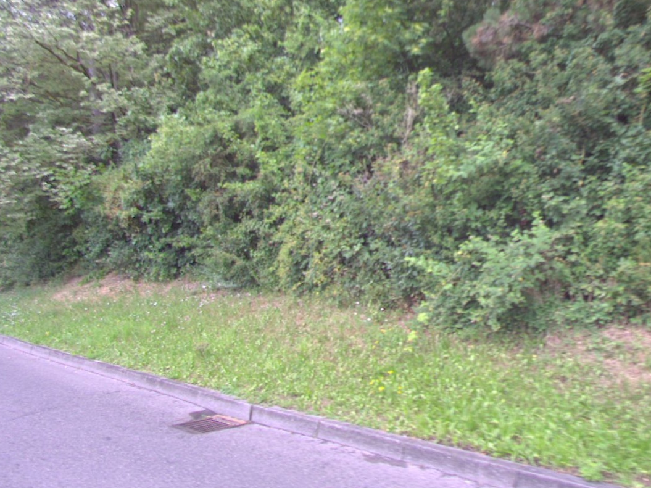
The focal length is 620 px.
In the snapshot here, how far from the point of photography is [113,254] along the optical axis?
16.7 meters

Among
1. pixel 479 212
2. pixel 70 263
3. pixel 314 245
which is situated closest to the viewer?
pixel 479 212

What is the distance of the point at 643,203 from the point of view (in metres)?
5.85

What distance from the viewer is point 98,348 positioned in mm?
9090

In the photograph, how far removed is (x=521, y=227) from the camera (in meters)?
6.95

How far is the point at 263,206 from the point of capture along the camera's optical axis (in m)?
10.8

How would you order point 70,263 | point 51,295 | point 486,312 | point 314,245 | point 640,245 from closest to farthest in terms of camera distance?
point 640,245
point 486,312
point 314,245
point 51,295
point 70,263

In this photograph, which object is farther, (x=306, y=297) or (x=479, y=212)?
(x=306, y=297)

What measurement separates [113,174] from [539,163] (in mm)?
11183

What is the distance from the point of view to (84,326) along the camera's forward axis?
10.7 m

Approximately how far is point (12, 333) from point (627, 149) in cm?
1119

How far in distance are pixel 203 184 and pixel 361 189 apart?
449cm

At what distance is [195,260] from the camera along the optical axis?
44.9 feet

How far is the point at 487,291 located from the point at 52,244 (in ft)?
56.3

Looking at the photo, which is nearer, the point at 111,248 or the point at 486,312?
the point at 486,312

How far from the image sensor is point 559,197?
6.25m

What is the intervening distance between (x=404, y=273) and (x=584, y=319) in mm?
2428

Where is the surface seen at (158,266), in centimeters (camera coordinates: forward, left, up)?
(1514, 390, -52)

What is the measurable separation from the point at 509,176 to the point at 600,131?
108 cm

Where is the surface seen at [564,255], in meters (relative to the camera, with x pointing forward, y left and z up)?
(6.08, -2.45, -0.11)

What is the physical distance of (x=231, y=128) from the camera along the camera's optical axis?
11.7 meters

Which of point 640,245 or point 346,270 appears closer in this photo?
point 640,245

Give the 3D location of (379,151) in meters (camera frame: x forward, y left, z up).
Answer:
(8.94, -0.80, 1.31)
